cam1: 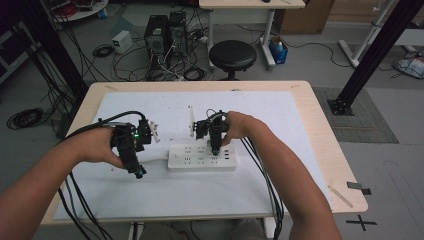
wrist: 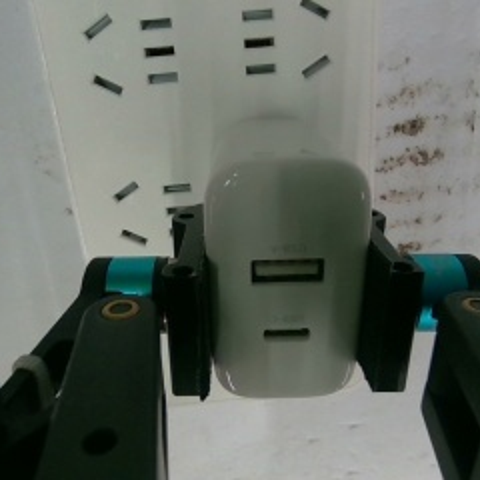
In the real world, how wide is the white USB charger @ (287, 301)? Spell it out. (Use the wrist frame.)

Three centimetres.

